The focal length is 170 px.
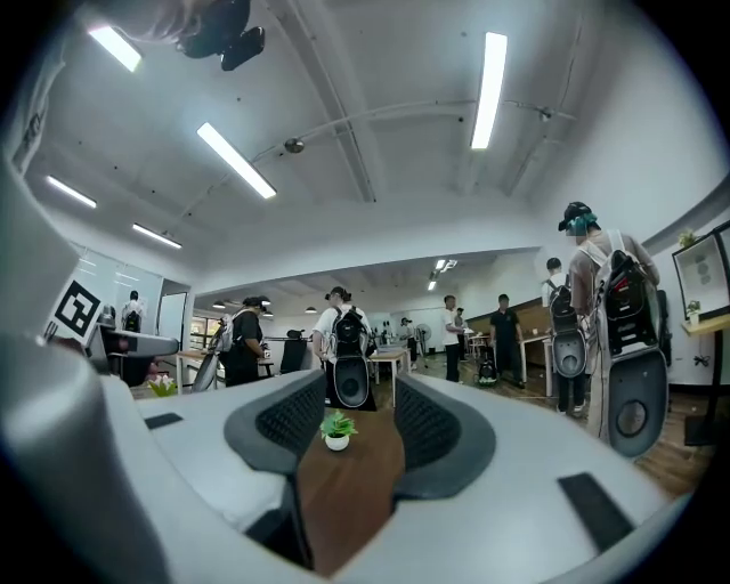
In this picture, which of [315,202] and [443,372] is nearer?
[315,202]

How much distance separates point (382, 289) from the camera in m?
5.575

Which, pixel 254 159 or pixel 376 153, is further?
pixel 376 153

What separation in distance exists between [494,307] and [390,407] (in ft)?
12.468

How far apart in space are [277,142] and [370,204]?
1.810 metres

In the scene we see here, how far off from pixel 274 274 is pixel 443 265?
4108 mm

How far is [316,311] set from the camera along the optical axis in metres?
5.248

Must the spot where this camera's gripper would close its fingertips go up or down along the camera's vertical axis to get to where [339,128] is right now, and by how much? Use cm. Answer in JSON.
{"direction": "up", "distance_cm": 205.0}

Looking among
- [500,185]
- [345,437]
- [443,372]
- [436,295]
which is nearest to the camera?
[345,437]

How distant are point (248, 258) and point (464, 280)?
6.014 m

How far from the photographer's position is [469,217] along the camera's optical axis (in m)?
2.409

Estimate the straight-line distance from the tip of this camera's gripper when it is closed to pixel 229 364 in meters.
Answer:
1.956

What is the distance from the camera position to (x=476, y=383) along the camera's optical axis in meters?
2.565

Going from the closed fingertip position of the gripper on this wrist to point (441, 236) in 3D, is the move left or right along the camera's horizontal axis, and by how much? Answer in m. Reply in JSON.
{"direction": "right", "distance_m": 1.250}

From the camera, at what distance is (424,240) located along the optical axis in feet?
8.305

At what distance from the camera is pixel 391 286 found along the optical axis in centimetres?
545.9

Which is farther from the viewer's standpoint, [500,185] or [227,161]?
[500,185]

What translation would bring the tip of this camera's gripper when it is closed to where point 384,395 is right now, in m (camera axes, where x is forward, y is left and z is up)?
(2.534, -0.402, -1.803)

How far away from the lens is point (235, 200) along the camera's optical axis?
2.814m

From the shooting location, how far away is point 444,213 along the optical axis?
253.9cm

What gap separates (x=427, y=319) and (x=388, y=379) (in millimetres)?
2274

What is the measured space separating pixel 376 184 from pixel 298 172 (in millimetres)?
1315

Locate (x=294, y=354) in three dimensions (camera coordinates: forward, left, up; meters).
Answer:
(2.361, 0.995, -1.001)

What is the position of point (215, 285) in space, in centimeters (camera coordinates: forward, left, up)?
(365.6, 380.4, 2.9)

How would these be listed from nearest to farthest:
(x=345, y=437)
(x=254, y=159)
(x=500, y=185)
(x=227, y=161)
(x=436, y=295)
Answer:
(x=345, y=437) < (x=227, y=161) < (x=254, y=159) < (x=500, y=185) < (x=436, y=295)

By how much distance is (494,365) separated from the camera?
96.83 inches

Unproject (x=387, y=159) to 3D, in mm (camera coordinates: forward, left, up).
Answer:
(2203, -378, 1907)
